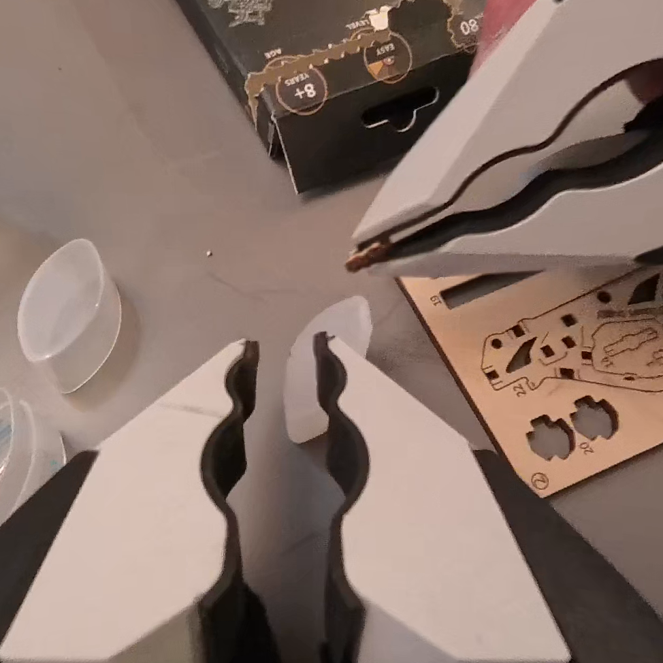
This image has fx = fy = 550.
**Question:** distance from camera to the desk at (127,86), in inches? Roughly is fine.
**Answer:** 9 inches.

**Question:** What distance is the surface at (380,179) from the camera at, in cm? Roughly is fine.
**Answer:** 22 centimeters.

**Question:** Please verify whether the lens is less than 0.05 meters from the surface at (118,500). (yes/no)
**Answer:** No.

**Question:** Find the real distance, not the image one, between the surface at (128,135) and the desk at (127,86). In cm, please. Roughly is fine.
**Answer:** 3 centimeters.

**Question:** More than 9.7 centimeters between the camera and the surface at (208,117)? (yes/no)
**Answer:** Yes.

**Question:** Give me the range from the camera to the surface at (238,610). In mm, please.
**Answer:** 73 millimeters.

